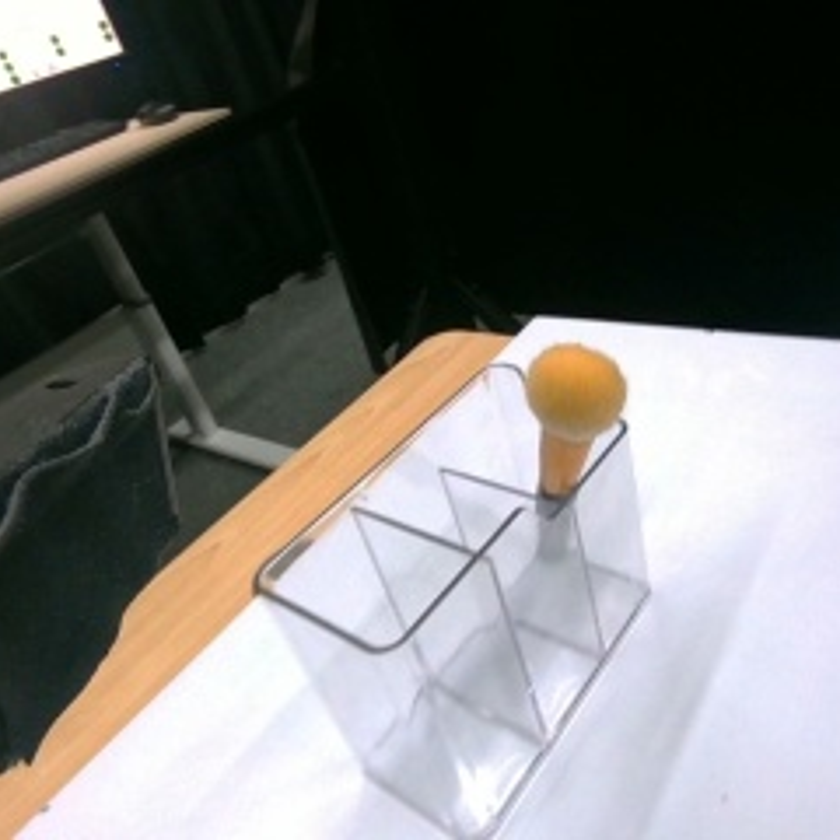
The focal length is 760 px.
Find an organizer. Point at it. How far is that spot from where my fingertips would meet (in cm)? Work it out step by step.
Where the fingertips would meet: at (540, 434), depth ≈ 11.2 cm
Organizer: at (453, 593), depth ≈ 20.7 cm
Forward = object depth - fingertip depth = 20.7 - 11.2 = 9.5 cm
Right of the fingertips ≈ -1.5 cm
Down from the fingertips ≈ 4.5 cm
Total distance = sqrt(forward^2 + right^2 + down^2) = sqrt(9.5^2 + (-1.5)^2 + 4.5^2) = 10.6 cm
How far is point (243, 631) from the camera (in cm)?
36.1
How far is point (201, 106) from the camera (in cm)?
211.1
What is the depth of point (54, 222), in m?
0.994
